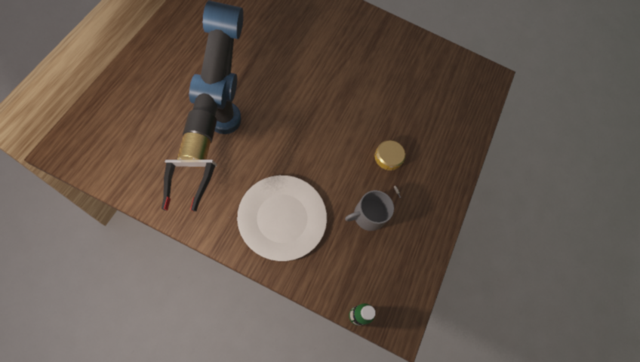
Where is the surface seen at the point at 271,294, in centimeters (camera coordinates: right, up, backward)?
(-19.3, -45.0, -162.6)

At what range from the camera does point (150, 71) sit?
121.8 cm

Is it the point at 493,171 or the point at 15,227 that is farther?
the point at 493,171

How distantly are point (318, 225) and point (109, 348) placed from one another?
0.984 metres

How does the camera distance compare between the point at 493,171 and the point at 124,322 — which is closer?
the point at 124,322

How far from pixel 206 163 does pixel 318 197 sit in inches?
13.31

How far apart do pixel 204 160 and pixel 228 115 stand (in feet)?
0.833

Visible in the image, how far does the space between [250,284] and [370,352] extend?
1.764 ft

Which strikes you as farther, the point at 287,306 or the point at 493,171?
the point at 493,171

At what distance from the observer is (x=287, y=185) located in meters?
1.127

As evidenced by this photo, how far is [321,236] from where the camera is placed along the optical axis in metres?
1.080

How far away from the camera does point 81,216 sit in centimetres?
164.5

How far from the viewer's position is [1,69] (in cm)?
183.6

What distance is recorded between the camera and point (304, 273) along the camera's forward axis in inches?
41.63

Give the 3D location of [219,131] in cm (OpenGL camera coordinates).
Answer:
(-28.4, 13.9, -115.7)

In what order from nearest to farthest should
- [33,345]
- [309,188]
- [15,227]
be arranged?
[309,188] → [33,345] → [15,227]

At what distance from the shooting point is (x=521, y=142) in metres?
2.046

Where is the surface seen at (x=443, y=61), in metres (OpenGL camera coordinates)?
(0.413, 0.401, -1.374)

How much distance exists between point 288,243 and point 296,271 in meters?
0.075

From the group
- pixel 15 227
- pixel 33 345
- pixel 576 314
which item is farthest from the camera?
pixel 576 314

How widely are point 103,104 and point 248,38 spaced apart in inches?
18.68

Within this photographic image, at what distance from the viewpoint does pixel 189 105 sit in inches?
46.95

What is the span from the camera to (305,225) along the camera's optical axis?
110.1 cm
